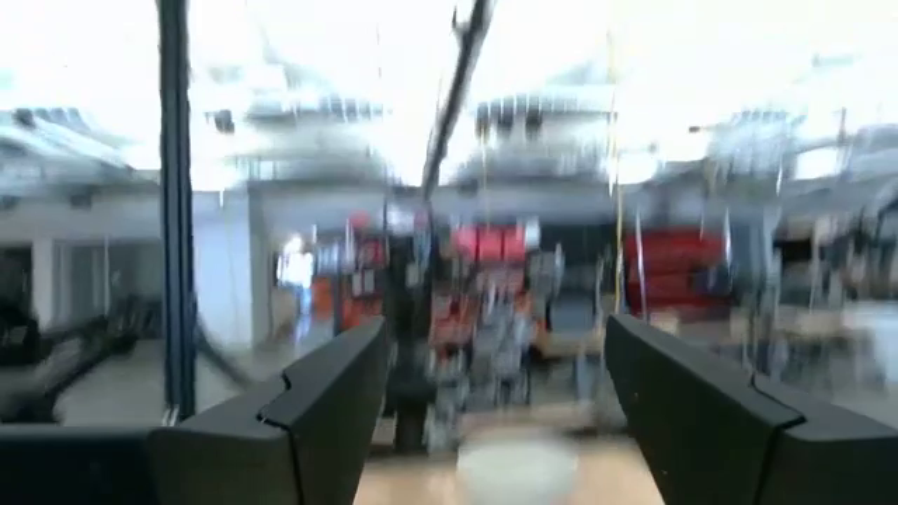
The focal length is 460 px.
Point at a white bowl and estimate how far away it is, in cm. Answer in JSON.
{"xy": [515, 469], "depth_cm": 59.7}
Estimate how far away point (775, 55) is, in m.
3.323
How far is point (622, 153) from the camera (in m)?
4.404
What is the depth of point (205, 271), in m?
4.541
